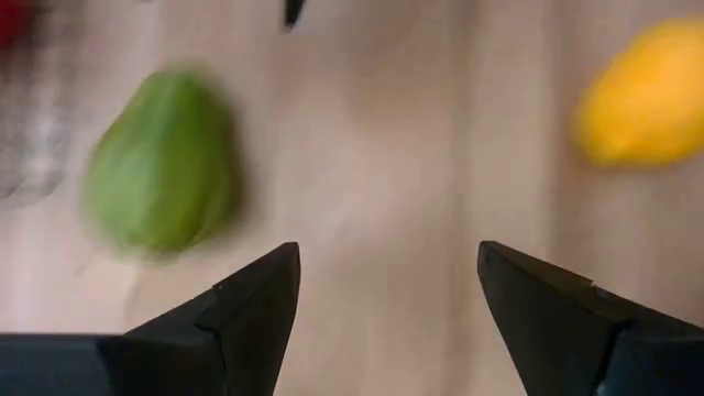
Question: If I'm looking through this camera, how far away is the lemon near (641, 108)?
Answer: The camera is 14.2cm from the lemon near (641, 108).

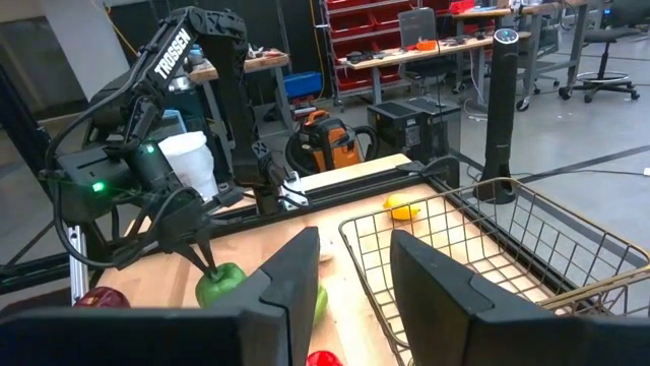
Question: If I'm looking through this camera, how far away is the green pepper near (219, 281)?
Answer: The camera is 46.7cm from the green pepper near (219, 281).

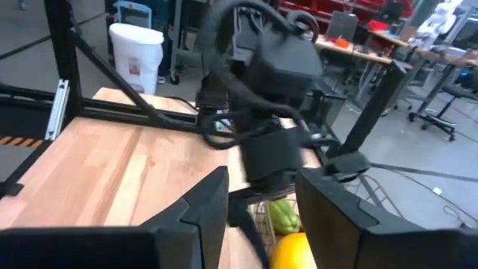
Question: If I'm looking through this camera, how far away is the green fruit?
Answer: The camera is 45.4cm from the green fruit.

